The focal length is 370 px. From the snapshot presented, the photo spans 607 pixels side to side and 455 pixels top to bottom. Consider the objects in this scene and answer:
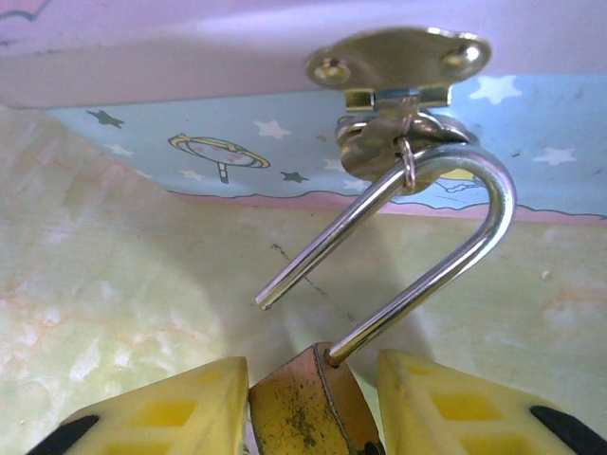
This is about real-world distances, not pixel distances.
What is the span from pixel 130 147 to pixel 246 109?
1.47 inches

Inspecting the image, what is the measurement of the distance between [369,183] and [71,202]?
12.3 cm

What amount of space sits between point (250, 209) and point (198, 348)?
0.05m

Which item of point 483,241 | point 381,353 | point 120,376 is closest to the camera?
point 483,241

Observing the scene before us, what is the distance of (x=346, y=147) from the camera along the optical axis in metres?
0.06

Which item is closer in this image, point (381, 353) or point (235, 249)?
point (381, 353)

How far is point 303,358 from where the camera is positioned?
0.08 metres

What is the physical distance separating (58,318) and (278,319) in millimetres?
84

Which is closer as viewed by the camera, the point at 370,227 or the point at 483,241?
the point at 483,241

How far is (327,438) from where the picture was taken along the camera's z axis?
0.237ft

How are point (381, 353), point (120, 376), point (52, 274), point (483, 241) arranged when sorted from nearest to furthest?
1. point (483, 241)
2. point (381, 353)
3. point (120, 376)
4. point (52, 274)

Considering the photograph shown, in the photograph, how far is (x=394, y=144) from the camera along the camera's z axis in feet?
0.20

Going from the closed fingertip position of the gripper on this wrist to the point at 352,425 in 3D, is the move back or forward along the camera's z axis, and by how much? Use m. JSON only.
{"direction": "back", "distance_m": 0.019}

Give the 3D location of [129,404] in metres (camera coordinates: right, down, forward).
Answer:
(-0.033, 0.033, 0.068)

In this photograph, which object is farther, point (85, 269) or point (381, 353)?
point (85, 269)

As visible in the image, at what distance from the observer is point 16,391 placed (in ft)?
0.41

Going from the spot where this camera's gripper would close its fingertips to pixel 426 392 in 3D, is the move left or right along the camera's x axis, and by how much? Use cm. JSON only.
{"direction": "right", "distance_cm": 2.1}

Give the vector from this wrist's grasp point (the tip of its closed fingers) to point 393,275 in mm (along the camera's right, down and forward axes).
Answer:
(22, -23, 9)

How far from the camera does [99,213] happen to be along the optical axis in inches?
5.49

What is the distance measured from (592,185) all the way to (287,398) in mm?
76

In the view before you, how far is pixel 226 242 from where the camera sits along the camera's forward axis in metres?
0.12

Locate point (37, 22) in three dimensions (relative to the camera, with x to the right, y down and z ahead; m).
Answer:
(-0.040, -0.031, 0.055)

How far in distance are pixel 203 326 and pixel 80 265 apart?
0.190 ft

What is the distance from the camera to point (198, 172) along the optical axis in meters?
0.10

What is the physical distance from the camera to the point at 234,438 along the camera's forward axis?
0.08 meters

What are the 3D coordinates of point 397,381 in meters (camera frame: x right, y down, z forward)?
(0.019, 0.031, 0.075)

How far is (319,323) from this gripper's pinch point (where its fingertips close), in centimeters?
1.5
